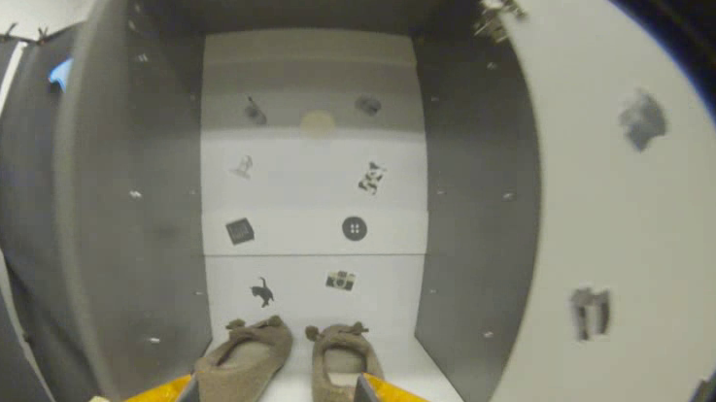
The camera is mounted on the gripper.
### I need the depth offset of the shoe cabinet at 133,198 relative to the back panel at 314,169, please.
-8.8 inches

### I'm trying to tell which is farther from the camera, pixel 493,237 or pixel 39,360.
pixel 39,360

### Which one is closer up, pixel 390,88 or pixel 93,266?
pixel 93,266

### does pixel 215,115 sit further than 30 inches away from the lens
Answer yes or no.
no

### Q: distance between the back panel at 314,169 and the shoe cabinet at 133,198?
10.4 inches

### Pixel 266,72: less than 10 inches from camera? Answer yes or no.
no

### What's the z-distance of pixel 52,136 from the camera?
17.7 inches

